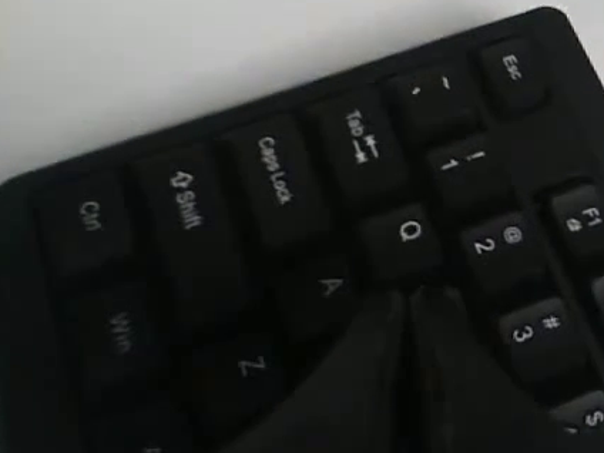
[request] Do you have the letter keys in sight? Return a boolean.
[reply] true
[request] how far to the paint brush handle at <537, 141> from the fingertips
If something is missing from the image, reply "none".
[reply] none
